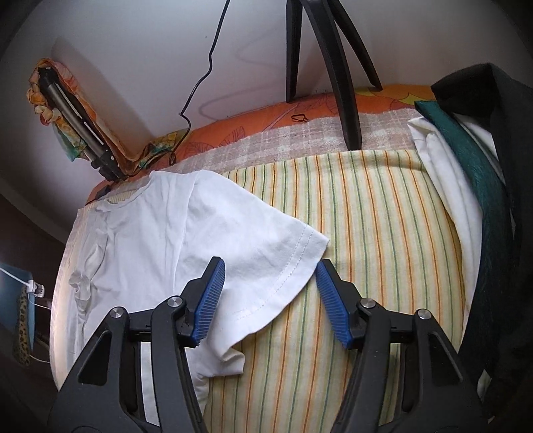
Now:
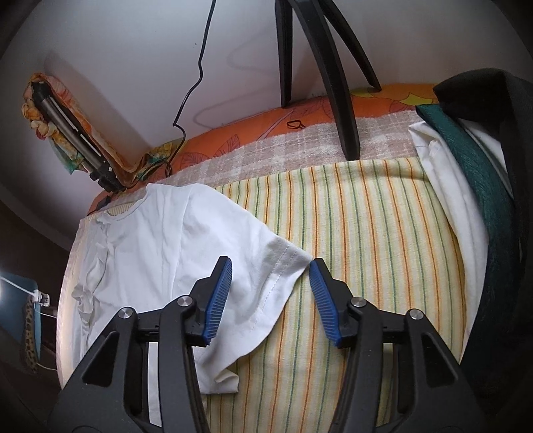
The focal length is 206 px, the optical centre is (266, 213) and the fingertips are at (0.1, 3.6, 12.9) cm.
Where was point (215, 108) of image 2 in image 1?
[222, 100]
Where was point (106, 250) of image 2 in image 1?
[106, 236]
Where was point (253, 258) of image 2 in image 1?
[260, 237]
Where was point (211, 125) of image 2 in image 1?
[216, 117]
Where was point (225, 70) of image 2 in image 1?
[234, 63]
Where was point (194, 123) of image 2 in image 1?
[199, 115]
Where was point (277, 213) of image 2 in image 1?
[283, 197]
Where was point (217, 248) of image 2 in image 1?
[223, 229]
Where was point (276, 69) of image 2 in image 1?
[283, 66]
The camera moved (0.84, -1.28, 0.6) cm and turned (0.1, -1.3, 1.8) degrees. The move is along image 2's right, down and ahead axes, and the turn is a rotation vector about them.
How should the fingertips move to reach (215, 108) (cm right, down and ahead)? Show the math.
In image 1: (222, 100)
Lens distortion: too large to triangulate
Depth: about 25.8 cm
Right of the camera: about -7.2 cm
Down from the camera: about -14.8 cm
From the fingertips = (right, down, depth) - fingertips = (-7.2, -14.8, 25.8) - (0.1, 3.6, 12.9) = (-7.3, -18.4, 12.9) cm
Between the fingers? no
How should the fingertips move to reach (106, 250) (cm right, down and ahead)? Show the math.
In image 1: (106, 236)
Lens distortion: too large to triangulate
Depth: about 23.2 cm
Right of the camera: about -23.6 cm
Down from the camera: about 5.5 cm
From the fingertips = (right, down, depth) - fingertips = (-23.6, 5.5, 23.2) - (0.1, 3.6, 12.9) = (-23.7, 1.9, 10.3) cm
Between the fingers? no
